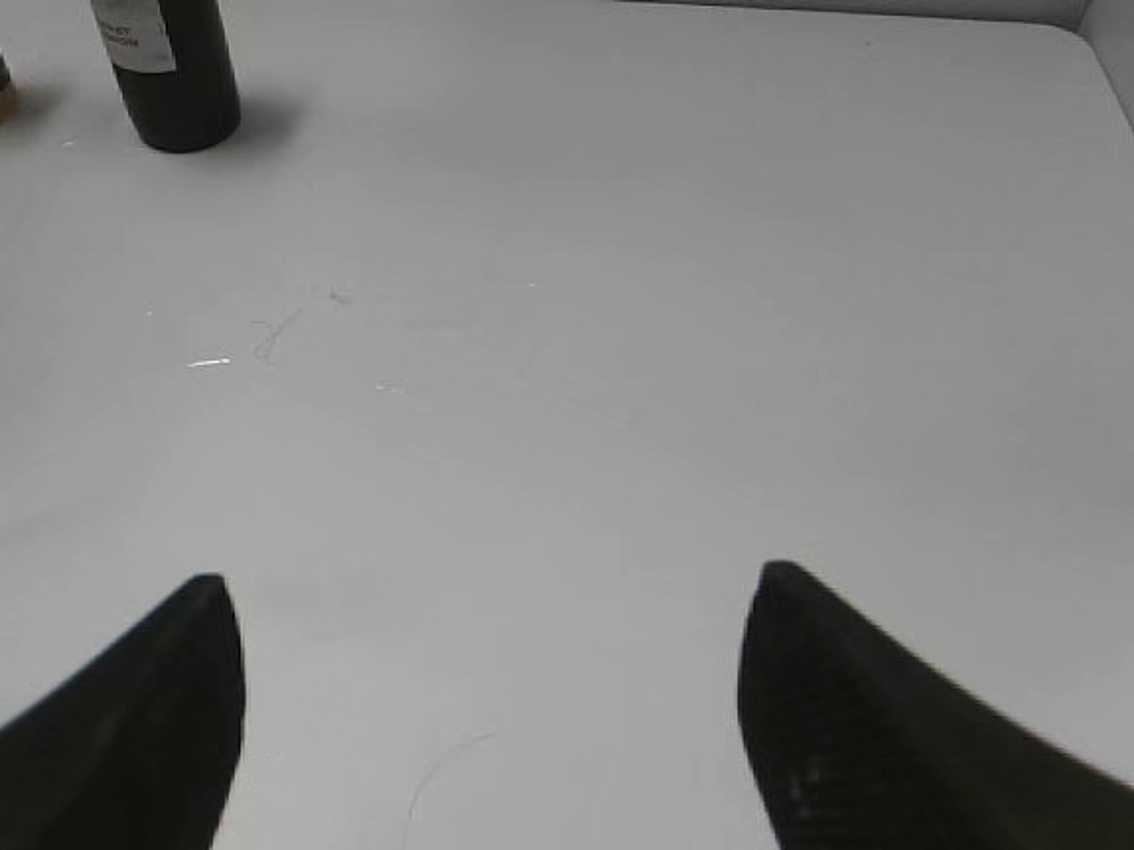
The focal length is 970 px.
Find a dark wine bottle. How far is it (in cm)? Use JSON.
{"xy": [168, 44], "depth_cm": 48.2}
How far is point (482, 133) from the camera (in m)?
0.538
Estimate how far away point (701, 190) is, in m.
0.504
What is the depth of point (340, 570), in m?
0.361
